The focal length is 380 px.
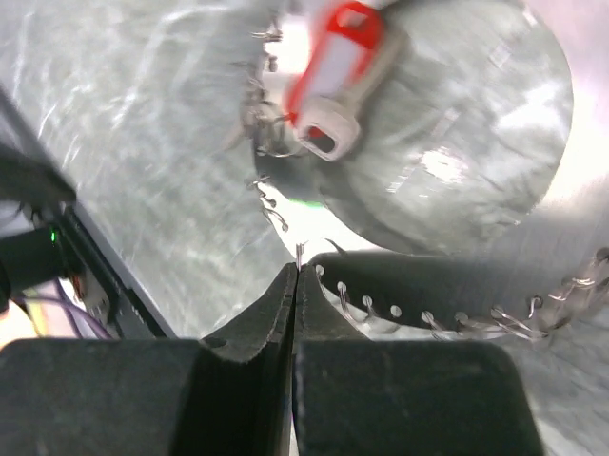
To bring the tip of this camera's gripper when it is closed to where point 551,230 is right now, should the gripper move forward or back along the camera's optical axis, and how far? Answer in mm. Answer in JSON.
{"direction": "back", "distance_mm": 28}

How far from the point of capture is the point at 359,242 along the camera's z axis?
16.8cm

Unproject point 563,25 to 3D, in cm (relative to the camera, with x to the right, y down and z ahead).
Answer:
(7.2, -5.7, 10.6)

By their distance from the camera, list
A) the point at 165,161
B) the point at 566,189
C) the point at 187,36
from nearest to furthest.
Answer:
the point at 566,189
the point at 187,36
the point at 165,161

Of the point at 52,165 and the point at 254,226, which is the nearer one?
the point at 254,226

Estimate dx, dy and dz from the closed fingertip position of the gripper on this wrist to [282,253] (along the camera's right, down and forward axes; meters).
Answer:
(-0.011, -0.004, 0.057)

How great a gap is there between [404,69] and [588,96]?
58 millimetres

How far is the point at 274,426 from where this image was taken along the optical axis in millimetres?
67

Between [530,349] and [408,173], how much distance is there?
0.080m

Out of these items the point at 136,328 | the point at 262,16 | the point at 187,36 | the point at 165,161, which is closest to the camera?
the point at 262,16

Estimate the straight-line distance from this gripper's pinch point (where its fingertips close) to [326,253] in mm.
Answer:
29

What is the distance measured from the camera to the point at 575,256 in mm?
118

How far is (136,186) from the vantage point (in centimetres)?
28.7

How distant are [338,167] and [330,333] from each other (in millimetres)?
100

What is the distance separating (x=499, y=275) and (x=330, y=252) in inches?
2.80

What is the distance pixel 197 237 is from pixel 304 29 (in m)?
0.155

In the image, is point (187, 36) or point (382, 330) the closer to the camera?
point (382, 330)

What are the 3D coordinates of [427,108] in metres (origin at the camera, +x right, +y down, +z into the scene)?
(0.042, -0.043, 0.136)

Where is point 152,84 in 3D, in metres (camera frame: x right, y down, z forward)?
(-0.101, -0.090, 0.236)

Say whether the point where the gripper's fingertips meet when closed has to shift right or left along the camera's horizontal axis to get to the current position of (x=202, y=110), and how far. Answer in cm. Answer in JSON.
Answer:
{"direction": "left", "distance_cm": 5.7}

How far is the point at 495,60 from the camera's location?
0.388ft

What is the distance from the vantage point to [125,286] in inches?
14.25

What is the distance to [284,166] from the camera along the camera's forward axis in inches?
7.06

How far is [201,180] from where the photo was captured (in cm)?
23.3

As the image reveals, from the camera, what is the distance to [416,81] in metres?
0.135

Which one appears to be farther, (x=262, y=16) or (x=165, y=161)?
(x=165, y=161)
